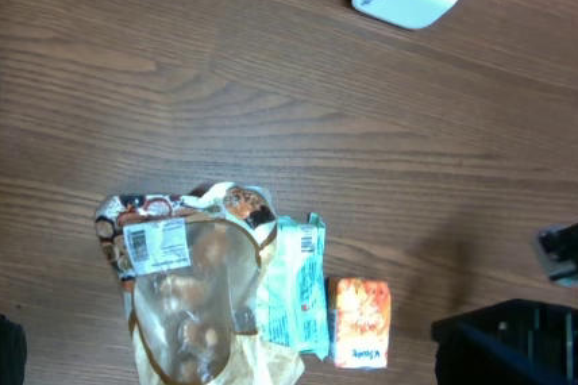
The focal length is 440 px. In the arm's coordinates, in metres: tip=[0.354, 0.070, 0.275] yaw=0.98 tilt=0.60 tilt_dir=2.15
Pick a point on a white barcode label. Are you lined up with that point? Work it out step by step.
White barcode label: pixel (154, 239)
Spot straight below the gripper: (140, 258)
Gap right in the picture ≈ 0.010 m
Gap up in the picture ≈ 0.015 m
Picture right, in the arm's axes = (cos(yaw), sin(yaw)) = (cos(0.98), sin(0.98)) = (0.557, 0.830)
Picture up, in the arm's axes = (-sin(yaw), cos(yaw)) = (-0.830, 0.557)
Move = gap right * picture right + gap up * picture up = 0.010 * (0.557, 0.830) + 0.015 * (-0.830, 0.557) = (-0.007, 0.017) m
New position = tip + move = (0.354, 0.070) + (-0.007, 0.017) = (0.347, 0.087) m
Distance to move = sqrt((-0.007)^2 + 0.017^2) = 0.018 m
Lined up (within 0.02 m)? 0.018 < 0.02, so yes
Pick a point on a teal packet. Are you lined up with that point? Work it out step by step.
Teal packet: pixel (289, 297)
Spot straight below the gripper: (140, 258)
Gap right in the picture ≈ 0.125 m
Gap up in the picture ≈ -0.034 m
Picture right, in the arm's axes = (cos(yaw), sin(yaw)) = (cos(0.98), sin(0.98)) = (0.557, 0.830)
Picture up, in the arm's axes = (-sin(yaw), cos(yaw)) = (-0.830, 0.557)
Move = gap right * picture right + gap up * picture up = 0.125 * (0.557, 0.830) + (-0.034) * (-0.830, 0.557) = (0.098, 0.085) m
New position = tip + move = (0.354, 0.070) + (0.098, 0.085) = (0.452, 0.155) m
Distance to move = sqrt(0.098^2 + 0.085^2) = 0.130 m
Lined up (within 0.02 m)? 0.130 >= 0.02, so no
